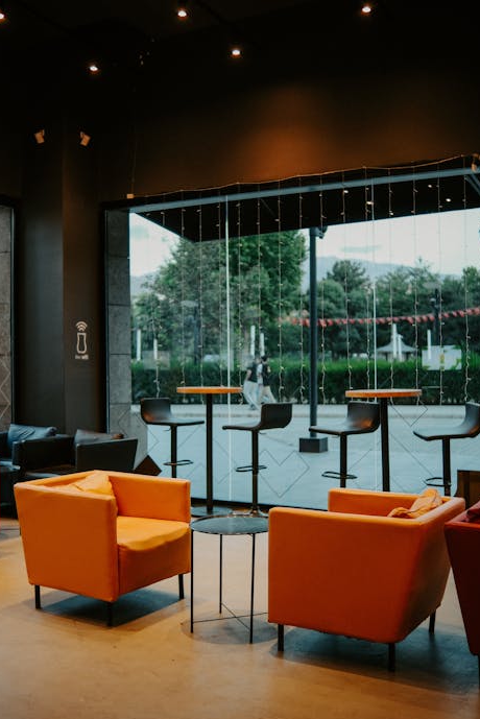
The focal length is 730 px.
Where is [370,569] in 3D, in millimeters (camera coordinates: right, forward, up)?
(625, 3506, -1001)

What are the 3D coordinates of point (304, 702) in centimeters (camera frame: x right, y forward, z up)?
(28, 319, -149)

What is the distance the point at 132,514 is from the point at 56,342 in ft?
11.6

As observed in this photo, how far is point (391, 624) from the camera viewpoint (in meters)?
3.48

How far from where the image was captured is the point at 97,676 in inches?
137

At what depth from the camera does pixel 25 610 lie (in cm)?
448

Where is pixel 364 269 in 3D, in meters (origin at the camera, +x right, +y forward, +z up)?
(1.18, 6.96, 0.85)

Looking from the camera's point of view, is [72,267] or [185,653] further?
[72,267]

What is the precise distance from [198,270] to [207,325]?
0.59 m

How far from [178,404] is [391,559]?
4783 millimetres

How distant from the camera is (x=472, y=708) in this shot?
3.14 m

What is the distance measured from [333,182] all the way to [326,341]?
1.55 m

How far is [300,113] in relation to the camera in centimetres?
724

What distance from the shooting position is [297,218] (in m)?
7.33

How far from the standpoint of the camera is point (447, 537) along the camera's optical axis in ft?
11.0

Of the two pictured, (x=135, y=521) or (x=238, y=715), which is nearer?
(x=238, y=715)

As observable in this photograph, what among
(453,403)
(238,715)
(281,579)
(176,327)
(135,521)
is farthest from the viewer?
(176,327)

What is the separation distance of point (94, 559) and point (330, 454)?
3520 mm

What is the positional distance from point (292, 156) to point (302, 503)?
3430 mm

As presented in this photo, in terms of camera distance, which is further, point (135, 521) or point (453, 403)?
point (453, 403)

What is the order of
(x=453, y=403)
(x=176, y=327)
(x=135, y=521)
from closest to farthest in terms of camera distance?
(x=135, y=521)
(x=453, y=403)
(x=176, y=327)

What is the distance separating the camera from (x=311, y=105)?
23.6 ft

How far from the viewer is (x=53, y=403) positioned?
810 centimetres
